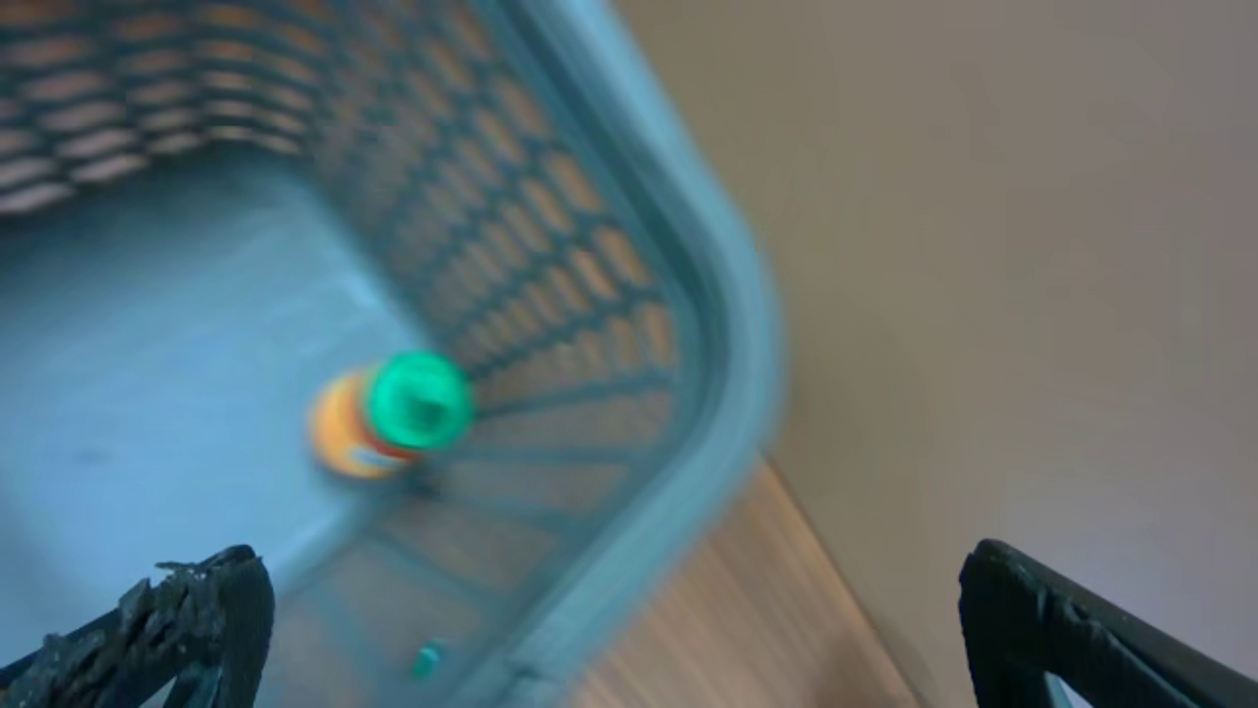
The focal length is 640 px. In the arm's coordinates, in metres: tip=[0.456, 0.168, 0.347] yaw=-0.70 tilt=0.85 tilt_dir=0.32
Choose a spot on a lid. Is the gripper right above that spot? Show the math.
Lid: pixel (421, 406)
Spot straight below the gripper: (337, 525)
Gap right in the picture: about 0.020 m
Gap up in the picture: about 0.059 m
Picture right, in the arm's axes = (cos(yaw), sin(yaw)) = (cos(-0.70), sin(-0.70)) = (0.765, -0.644)
Picture up, in the arm's axes = (-sin(yaw), cos(yaw)) = (0.644, 0.765)
Move = gap right * picture right + gap up * picture up = 0.020 * (0.765, -0.644) + 0.059 * (0.644, 0.765) = (0.053, 0.032) m
New position = tip + move = (0.456, 0.168) + (0.053, 0.032) = (0.509, 0.200) m
Length of the move = sqrt(0.053^2 + 0.032^2) = 0.062 m
Lined up (within 0.02 m)? 0.062 >= 0.02, so no
